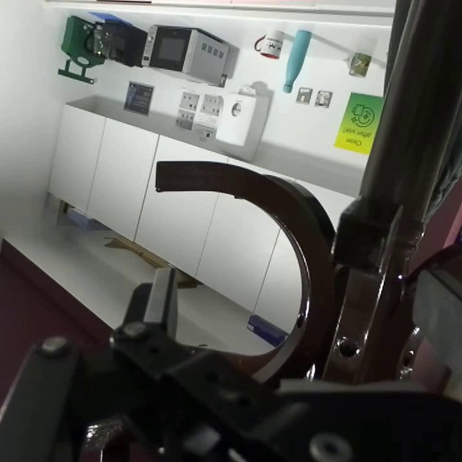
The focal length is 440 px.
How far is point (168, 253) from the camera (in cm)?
272.6
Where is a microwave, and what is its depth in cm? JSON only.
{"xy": [187, 53], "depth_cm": 250.2}
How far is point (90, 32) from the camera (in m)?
3.262
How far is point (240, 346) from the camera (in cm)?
234.0
